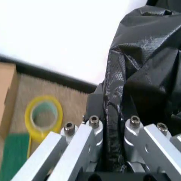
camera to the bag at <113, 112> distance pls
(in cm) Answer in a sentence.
The camera is separated from the bag at <113, 112> by 9.5 cm.
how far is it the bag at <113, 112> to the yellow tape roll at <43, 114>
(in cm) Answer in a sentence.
As the crow flies, the bag at <113, 112> to the yellow tape roll at <43, 114> is 41.3 cm.
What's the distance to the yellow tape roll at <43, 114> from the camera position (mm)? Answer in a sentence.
The camera sees the yellow tape roll at <43, 114> at a depth of 459 mm.
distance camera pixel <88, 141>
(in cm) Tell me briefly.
The depth of pixel <88, 141> is 7.3 cm.
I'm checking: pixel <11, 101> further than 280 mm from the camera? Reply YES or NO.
YES
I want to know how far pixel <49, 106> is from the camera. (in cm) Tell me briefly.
Pixel <49, 106> is at a depth of 45.7 cm.
